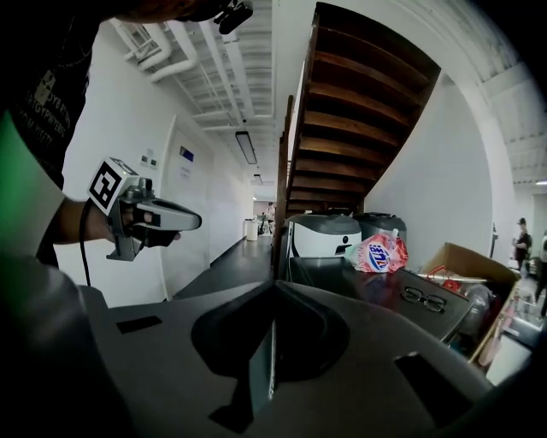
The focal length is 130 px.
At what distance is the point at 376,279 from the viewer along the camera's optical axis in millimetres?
395

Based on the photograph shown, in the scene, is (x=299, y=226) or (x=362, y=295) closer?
(x=362, y=295)

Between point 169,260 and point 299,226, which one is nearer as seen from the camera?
point 299,226

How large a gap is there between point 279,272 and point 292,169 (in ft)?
3.935

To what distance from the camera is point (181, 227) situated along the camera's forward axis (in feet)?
0.622

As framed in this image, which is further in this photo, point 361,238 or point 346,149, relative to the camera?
point 346,149

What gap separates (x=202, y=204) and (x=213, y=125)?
1.312m

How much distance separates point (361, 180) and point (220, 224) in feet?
9.304

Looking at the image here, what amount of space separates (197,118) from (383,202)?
2.779 meters

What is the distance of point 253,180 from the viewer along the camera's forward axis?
452.1 cm

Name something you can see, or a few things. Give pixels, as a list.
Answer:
- glasses (424, 298)

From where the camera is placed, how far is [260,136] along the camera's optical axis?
2.301 meters

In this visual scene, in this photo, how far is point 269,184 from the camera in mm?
4896

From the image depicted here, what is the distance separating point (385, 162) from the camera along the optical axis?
1258 mm

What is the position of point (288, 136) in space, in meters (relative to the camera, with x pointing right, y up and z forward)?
(0.205, 1.130, 1.577)

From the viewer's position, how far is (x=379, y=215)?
3.674 feet

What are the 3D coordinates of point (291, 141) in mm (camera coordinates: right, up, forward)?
(263, 1163, 1751)

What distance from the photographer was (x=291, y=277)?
0.450 m
